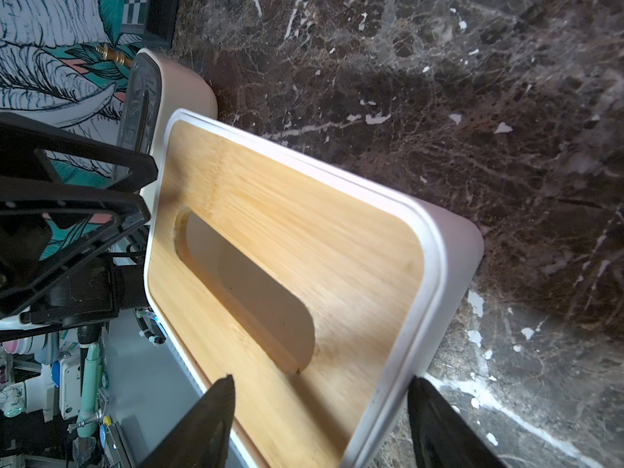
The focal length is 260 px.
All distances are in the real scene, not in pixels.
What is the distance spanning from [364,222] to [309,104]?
200mm

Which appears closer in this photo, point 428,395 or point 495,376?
point 428,395

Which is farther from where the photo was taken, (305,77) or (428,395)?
(305,77)

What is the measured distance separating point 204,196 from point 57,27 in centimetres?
58.9

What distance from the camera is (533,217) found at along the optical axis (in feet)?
0.477

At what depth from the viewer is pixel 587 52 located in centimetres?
13.3

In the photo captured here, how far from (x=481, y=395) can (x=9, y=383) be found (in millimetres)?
1369

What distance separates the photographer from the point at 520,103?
150mm

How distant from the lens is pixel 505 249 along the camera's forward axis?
0.153 metres

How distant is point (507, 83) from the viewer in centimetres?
15.4

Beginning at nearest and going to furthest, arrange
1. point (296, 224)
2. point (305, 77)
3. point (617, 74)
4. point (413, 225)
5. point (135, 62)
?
1. point (413, 225)
2. point (296, 224)
3. point (617, 74)
4. point (305, 77)
5. point (135, 62)

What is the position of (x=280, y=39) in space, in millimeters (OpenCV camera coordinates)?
(-32, -186, 275)

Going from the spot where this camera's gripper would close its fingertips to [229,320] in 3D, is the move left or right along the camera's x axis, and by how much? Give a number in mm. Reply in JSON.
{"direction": "left", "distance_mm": 42}

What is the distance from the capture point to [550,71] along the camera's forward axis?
0.466ft

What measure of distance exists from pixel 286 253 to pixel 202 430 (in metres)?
0.058

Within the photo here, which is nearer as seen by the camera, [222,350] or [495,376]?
[222,350]

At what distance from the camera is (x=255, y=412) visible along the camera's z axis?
11.3 cm

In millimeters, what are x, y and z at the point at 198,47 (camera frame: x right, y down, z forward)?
(-159, -245, 380)

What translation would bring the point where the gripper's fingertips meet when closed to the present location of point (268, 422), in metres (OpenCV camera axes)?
(-0.021, 0.020, 0.014)

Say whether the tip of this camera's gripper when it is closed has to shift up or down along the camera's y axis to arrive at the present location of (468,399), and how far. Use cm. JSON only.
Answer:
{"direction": "down", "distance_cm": 4.6}

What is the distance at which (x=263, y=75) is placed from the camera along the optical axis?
0.959 ft

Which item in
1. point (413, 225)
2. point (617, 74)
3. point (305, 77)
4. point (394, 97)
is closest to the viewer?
point (413, 225)

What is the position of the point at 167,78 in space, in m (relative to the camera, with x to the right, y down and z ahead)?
(-0.157, -0.157, 0.293)

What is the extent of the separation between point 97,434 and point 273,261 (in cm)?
85.2

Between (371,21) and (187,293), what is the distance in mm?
230

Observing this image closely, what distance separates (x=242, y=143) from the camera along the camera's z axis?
0.402 feet

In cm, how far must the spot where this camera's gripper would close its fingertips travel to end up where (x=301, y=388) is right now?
0.8
